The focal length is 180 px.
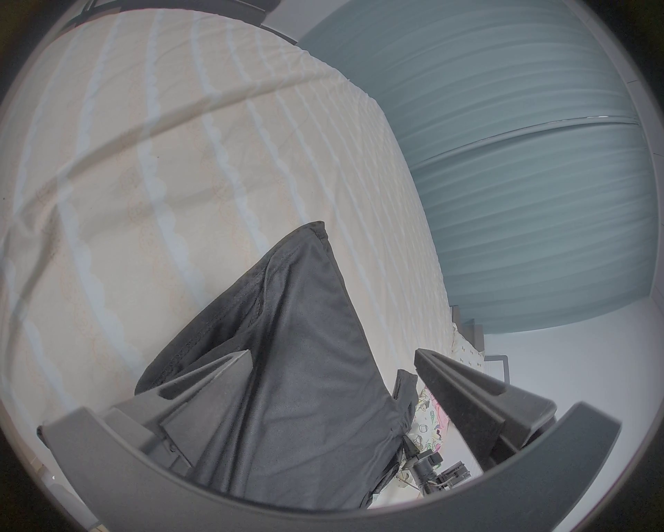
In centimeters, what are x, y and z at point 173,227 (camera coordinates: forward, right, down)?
(11.8, -13.0, -3.2)

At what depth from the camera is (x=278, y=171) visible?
0.21 m

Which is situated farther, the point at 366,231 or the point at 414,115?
the point at 414,115

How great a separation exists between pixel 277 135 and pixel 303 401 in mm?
351

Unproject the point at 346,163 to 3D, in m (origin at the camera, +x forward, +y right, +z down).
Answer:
(0.352, 0.033, -0.217)

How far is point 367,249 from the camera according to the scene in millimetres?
348

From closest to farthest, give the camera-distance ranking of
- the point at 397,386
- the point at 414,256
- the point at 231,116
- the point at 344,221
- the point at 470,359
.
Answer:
the point at 231,116 → the point at 344,221 → the point at 397,386 → the point at 414,256 → the point at 470,359

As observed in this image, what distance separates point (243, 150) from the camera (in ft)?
0.58

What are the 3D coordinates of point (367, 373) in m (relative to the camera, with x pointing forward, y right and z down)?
(0.273, 0.062, 0.182)

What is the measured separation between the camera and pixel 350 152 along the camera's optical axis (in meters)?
0.38

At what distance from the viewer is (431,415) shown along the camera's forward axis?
1.295 ft

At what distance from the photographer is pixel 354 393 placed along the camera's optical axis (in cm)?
24.0

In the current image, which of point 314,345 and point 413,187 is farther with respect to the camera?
point 413,187

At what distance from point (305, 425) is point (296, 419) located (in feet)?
0.07

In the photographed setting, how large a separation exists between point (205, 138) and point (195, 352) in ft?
0.68

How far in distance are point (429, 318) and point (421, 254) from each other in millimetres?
260

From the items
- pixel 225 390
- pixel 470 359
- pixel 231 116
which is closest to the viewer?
pixel 225 390

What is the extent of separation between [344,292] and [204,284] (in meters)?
0.18

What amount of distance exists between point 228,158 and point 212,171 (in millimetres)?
27

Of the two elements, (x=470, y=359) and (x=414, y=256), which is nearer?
(x=414, y=256)

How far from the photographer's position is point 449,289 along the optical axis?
4.598 feet

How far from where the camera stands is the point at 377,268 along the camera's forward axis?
0.36 m

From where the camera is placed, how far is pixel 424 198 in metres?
1.21
